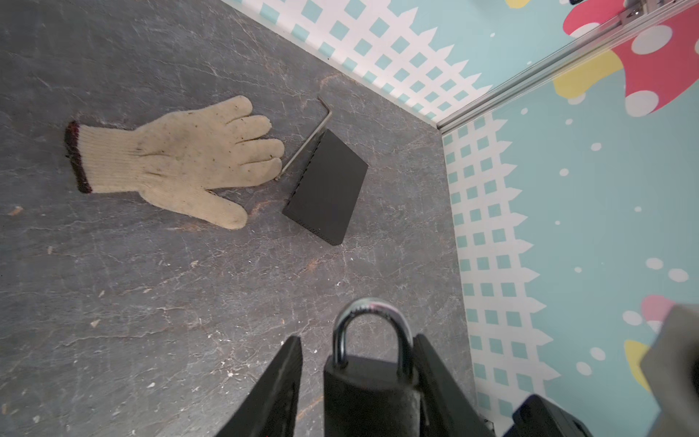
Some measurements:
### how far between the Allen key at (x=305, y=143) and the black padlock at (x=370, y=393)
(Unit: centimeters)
about 37.9 centimeters

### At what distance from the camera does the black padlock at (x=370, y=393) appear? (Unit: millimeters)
about 74 millimeters

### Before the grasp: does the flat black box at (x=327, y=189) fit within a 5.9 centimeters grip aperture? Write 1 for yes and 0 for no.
0

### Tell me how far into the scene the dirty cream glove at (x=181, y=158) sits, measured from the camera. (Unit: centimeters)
about 29.0 centimeters

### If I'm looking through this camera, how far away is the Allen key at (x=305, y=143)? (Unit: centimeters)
about 40.8 centimeters

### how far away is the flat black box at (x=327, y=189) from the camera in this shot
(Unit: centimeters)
about 39.0 centimeters

